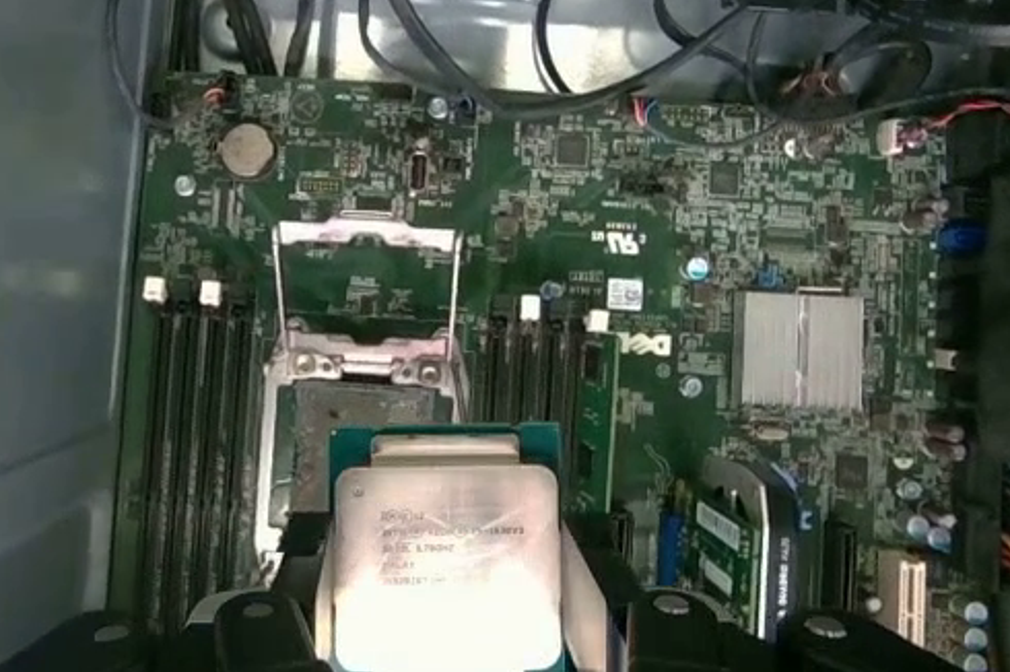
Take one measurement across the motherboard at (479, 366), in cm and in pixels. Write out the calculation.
Physical size: about 30.1 cm
Edge pixels: (129, 349), (934, 390)
Apparent size = sqrt((934 - 129)^2 + (390 - 349)^2) = 806 px
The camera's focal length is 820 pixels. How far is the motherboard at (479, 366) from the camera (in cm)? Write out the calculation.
Depth = focal length * physical size / apparent size = 820 * 30.1 / 806 = 30.6 cm
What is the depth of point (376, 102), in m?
0.314
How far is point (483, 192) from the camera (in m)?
0.310
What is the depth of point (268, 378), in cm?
30.4
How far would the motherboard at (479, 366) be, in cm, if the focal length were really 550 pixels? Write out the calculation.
Depth = focal length * physical size / apparent size = 550 * 30.1 / 806 = 20.5 cm
